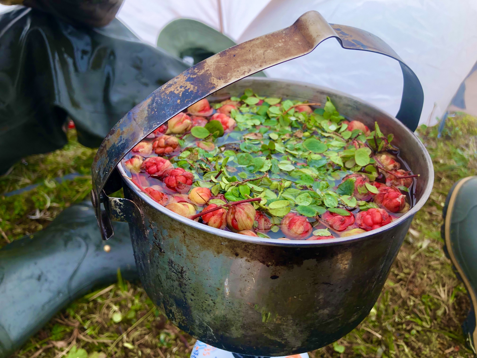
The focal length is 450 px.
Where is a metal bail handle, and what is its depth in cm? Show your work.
Location: (227, 75)
Endpoints: (98, 149), (377, 37)
Span in pixels = sqrt((377 - 98)^2 + (149 - 37)^2) = 301 px
Physical span: about 15.9 cm
Distance = focal length * physical span / span in pixels = 450 * 15.9 / 301 = 23.8 cm
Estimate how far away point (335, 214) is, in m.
0.283
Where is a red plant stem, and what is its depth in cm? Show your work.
Location: (225, 206)
Endpoints: (189, 217), (262, 197)
Span in pixels = sqrt((262 - 189)^2 + (217 - 197)^2) = 76 px
Physical span: about 4.4 cm
Distance = focal length * physical span / span in pixels = 450 * 4.4 / 76 = 26.1 cm
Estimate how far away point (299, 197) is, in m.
0.294
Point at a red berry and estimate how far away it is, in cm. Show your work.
Location: (372, 219)
Endpoints: (356, 221), (390, 216)
Span in pixels = sqrt((390 - 356)^2 + (221 - 216)^2) = 34 px
Physical span: about 2.1 cm
Distance = focal length * physical span / span in pixels = 450 * 2.1 / 34 = 27.8 cm
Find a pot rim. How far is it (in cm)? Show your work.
Location: (300, 242)
Endpoints: (145, 201), (431, 173)
Span in pixels = sqrt((431 - 145)^2 + (201 - 173)^2) = 287 px
Physical span: about 14.9 cm
Distance = focal length * physical span / span in pixels = 450 * 14.9 / 287 = 23.4 cm
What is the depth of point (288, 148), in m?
0.360
